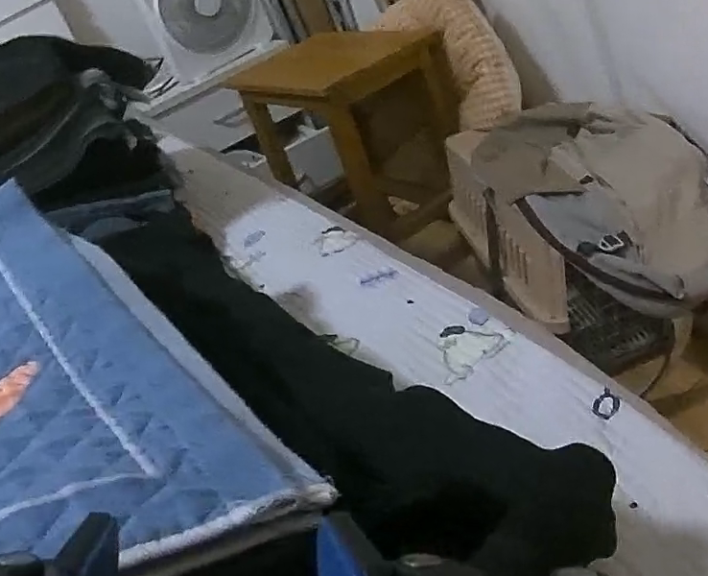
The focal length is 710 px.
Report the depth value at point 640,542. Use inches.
13.0 in
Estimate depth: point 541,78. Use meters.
1.220 m
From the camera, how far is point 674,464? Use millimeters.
361 mm
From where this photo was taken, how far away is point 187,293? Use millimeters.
474 mm
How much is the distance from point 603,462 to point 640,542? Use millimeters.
105 mm
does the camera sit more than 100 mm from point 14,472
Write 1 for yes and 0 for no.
1
